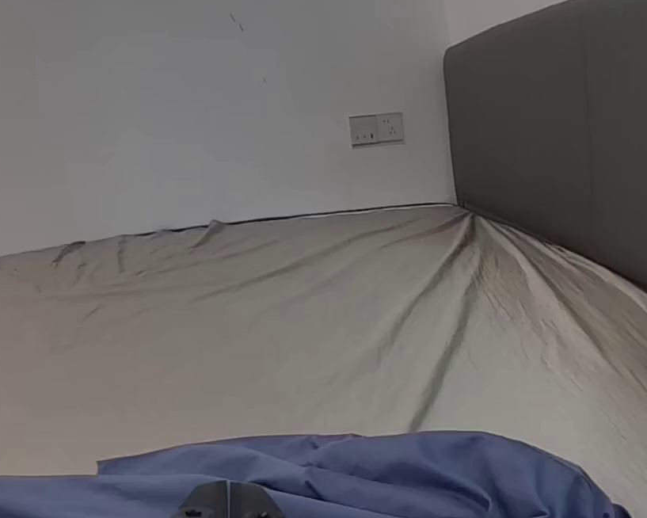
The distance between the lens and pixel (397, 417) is 17 in.
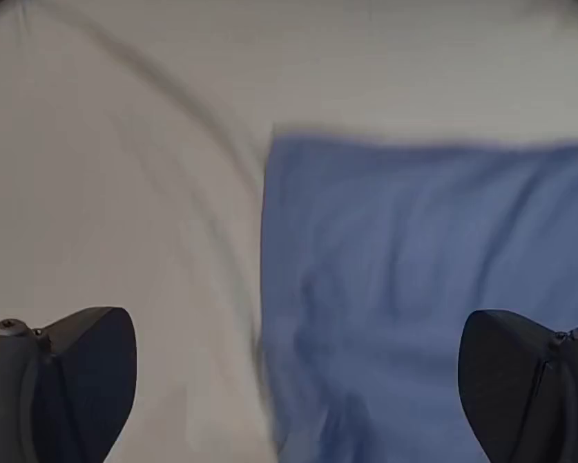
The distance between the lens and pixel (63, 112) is 18 in.
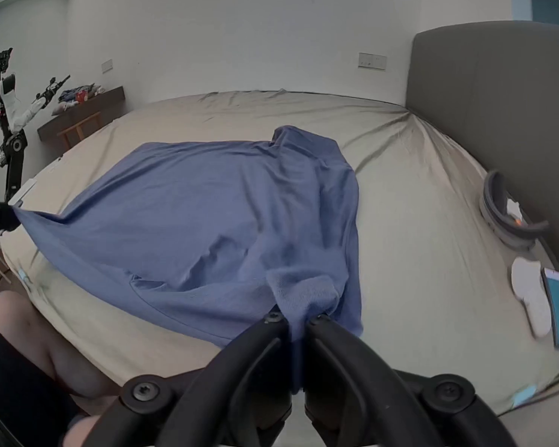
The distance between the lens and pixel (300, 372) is 3 in.
